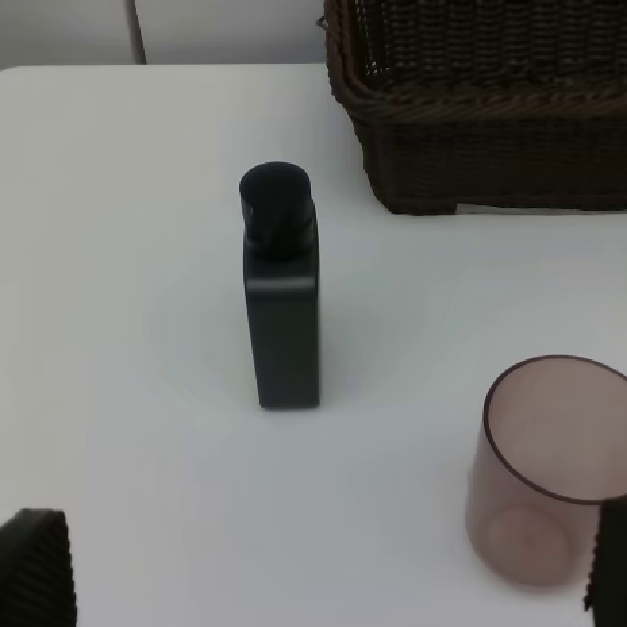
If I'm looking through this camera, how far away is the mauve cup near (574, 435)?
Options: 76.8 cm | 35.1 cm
35.1 cm

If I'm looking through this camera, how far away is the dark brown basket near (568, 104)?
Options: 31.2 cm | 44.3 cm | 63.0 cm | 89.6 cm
44.3 cm

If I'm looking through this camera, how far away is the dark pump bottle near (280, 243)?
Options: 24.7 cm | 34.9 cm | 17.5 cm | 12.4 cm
34.9 cm

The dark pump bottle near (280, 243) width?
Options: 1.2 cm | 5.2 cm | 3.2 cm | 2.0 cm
3.2 cm

